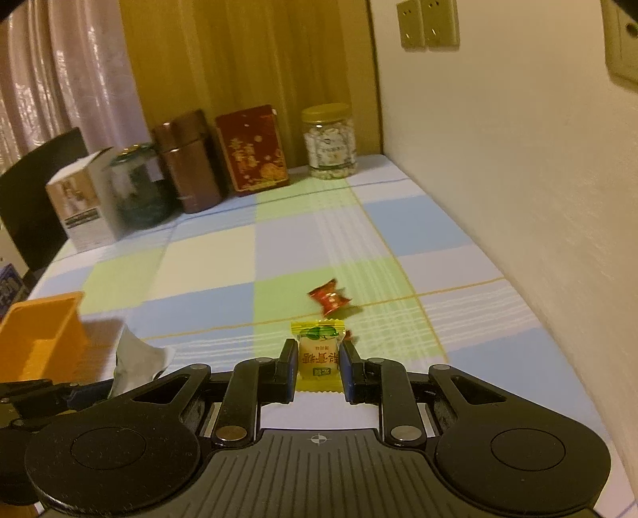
> The red candy at x=331, y=300 is how far from the camera? (in mm) Return JSON.
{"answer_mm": 300}
> which one closer to camera, the surface at x=308, y=202 or the yellow wrapped candy at x=318, y=359? Return JSON.
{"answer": "yellow wrapped candy at x=318, y=359"}
> Which sits closer to the camera, the surface at x=402, y=172 or the surface at x=522, y=134, in this frame? Return JSON.
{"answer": "surface at x=522, y=134"}
> Range to the surface at x=385, y=142? (in mm) Return JSON.
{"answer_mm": 623}
